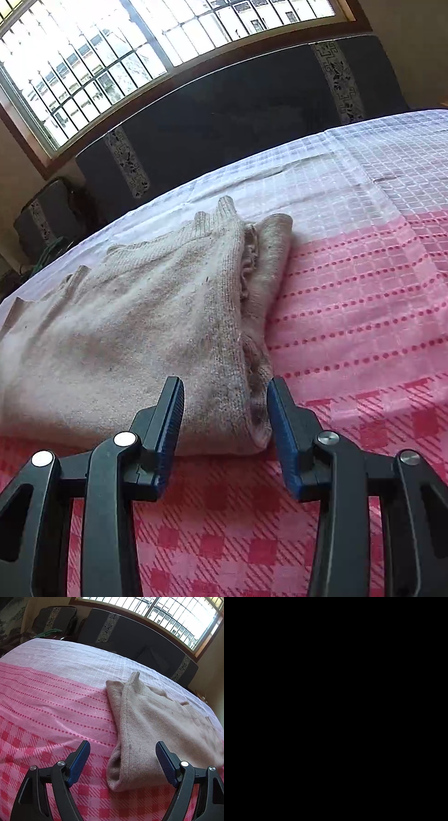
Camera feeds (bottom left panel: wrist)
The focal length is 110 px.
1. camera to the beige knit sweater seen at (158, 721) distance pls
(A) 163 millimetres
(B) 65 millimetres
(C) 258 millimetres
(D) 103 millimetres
(A)
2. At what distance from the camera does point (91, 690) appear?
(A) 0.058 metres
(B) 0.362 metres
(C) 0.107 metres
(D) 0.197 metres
(D)
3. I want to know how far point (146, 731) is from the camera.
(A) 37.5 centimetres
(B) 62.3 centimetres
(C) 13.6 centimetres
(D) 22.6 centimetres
(C)
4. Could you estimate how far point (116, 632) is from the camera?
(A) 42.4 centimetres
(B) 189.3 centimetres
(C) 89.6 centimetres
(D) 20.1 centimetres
(C)
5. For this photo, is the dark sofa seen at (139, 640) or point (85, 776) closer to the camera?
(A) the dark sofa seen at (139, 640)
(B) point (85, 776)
(B)
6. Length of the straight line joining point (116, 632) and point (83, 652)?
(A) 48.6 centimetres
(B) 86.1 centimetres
(B)
